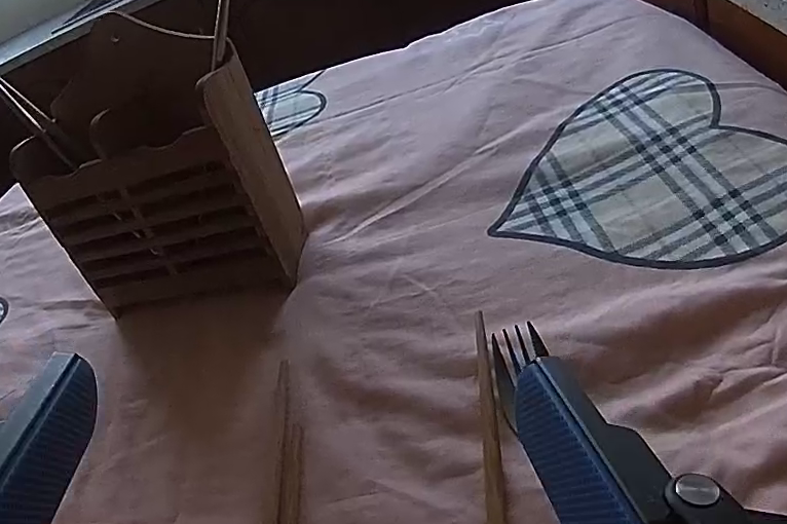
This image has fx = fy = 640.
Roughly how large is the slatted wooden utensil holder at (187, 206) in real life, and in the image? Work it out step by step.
Actual size ≈ 17.2 cm
Edges: (92, 32), (202, 294)
Size in pixels = √((202 - 92)² + (294 - 32)²) = 284 px
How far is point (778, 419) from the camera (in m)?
0.167
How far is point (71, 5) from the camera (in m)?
1.893
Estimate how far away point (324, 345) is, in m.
0.307
